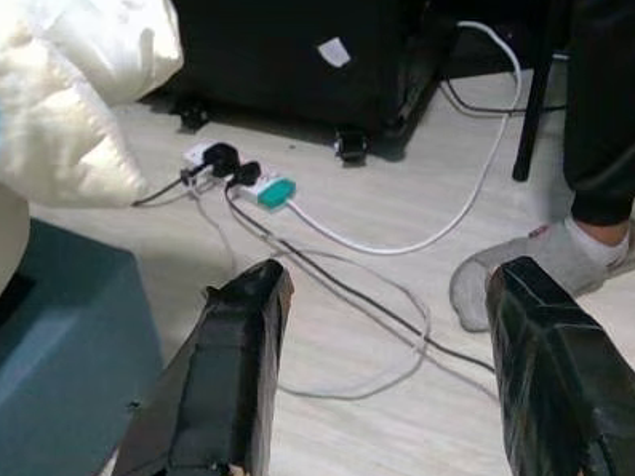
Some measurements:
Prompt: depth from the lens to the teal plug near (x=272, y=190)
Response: Approximately 0.971 m.

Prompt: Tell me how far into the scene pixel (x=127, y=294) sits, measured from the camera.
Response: Approximately 0.623 m.

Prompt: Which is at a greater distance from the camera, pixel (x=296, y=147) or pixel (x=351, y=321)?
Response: Pixel (x=296, y=147).

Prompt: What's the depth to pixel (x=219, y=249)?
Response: Approximately 0.916 m.

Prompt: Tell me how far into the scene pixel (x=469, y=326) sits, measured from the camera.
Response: Approximately 0.792 m.

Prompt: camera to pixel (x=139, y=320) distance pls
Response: Approximately 0.662 m.

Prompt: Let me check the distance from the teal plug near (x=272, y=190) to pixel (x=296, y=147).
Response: Approximately 0.135 m.

